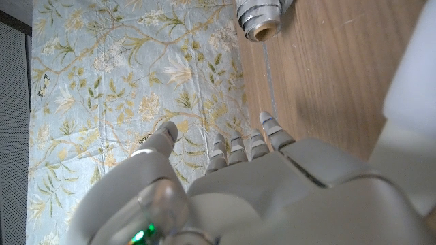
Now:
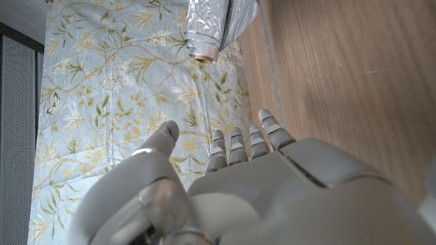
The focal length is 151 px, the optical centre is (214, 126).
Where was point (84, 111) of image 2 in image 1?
[77, 93]
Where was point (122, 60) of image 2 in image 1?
[114, 40]
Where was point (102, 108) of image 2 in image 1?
[94, 89]
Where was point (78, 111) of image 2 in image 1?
[70, 92]
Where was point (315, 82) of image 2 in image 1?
[300, 46]
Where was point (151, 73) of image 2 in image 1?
[143, 53]
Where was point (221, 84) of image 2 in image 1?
[215, 65]
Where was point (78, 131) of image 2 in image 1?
[70, 112]
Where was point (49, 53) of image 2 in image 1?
[37, 33]
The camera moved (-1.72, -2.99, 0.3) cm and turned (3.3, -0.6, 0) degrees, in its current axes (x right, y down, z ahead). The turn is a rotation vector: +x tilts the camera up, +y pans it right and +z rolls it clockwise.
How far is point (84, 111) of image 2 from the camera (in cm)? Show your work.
Same point in image 1: (77, 93)
Lens distortion: small
With the camera's turn undone = (77, 93) rotated by (-3.3, 0.6, 0) degrees = (81, 102)
Parallax in y = 102 - 111 = -9 px, too small to triangulate
Depth ≈ 56.7 cm
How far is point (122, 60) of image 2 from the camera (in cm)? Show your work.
Same point in image 1: (114, 40)
Lens distortion: small, but non-square pixels can throw off triangulation
Depth ≈ 59.4 cm
